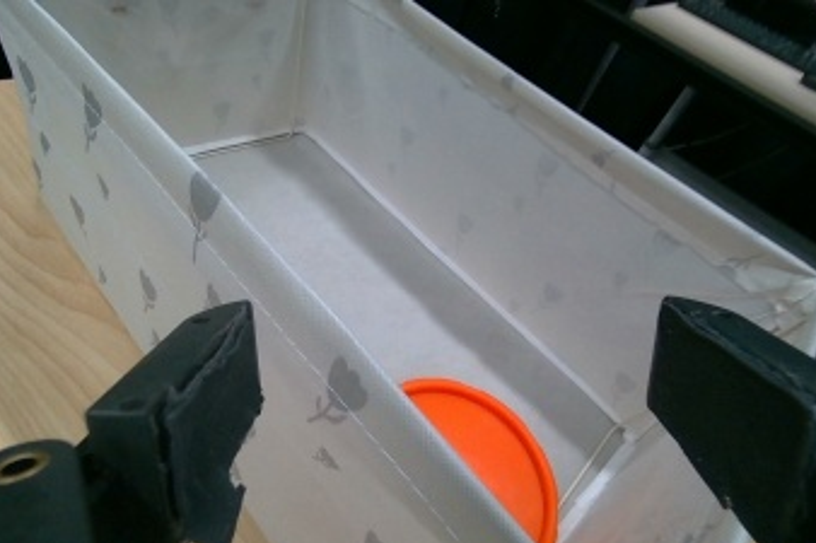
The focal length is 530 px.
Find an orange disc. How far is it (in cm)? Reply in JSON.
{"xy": [481, 450], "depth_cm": 35.7}
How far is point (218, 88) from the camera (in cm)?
47.9
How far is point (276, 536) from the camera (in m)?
0.288
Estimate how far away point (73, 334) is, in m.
0.349
